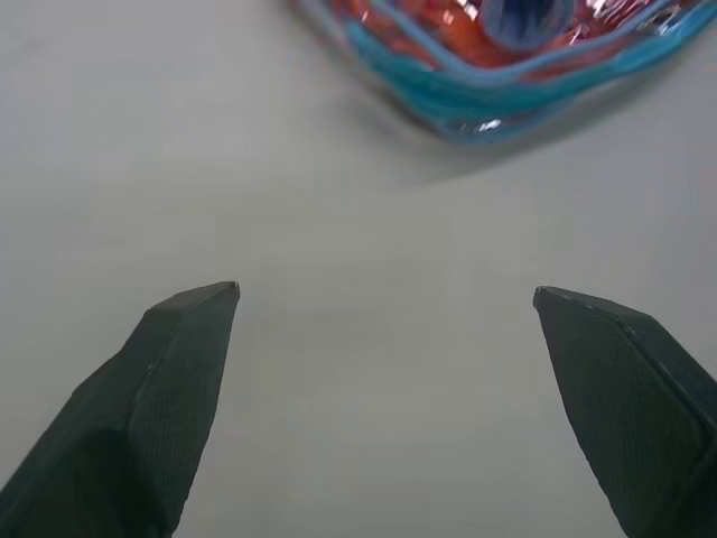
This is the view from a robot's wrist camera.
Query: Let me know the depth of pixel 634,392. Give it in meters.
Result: 0.067
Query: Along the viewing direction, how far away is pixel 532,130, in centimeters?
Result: 18.3
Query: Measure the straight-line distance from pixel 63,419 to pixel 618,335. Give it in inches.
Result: 3.2
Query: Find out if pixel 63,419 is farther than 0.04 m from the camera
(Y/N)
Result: Y.
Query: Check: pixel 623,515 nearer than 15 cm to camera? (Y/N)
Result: Y.
